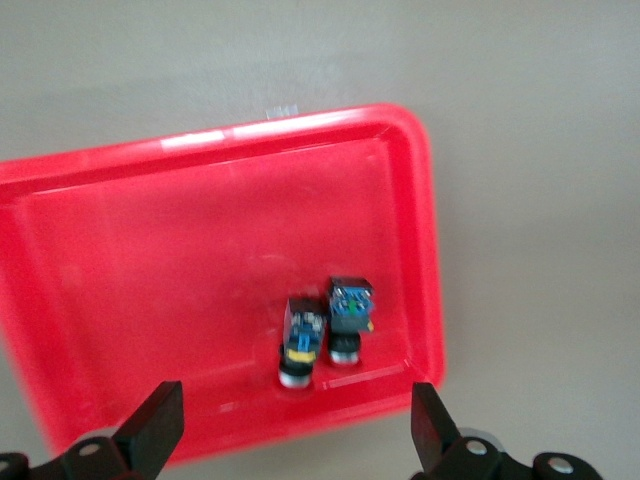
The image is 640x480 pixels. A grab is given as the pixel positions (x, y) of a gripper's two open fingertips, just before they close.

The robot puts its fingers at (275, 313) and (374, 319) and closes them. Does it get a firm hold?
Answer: Yes

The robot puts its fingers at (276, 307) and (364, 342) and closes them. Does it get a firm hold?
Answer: Yes

